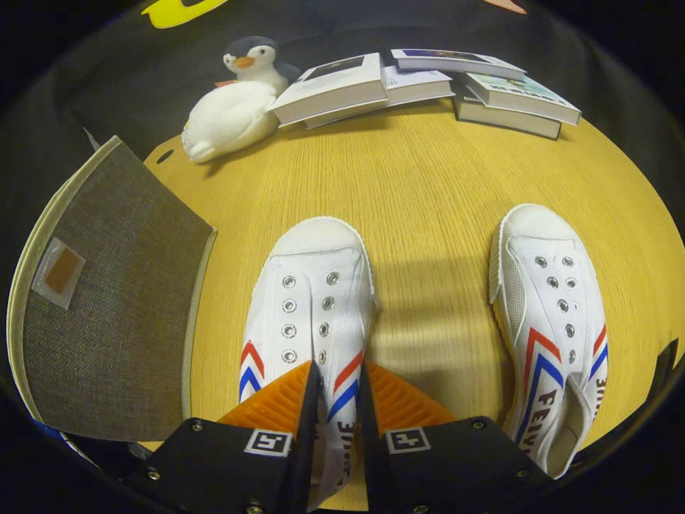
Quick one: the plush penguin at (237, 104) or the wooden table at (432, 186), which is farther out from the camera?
The plush penguin.
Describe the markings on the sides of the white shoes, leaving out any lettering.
Red and blue angled stripes
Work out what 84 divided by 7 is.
84 divided by 7 is 12.
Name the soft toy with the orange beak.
A plush penguin
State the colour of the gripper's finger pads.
The gripper's finger pads are orange.
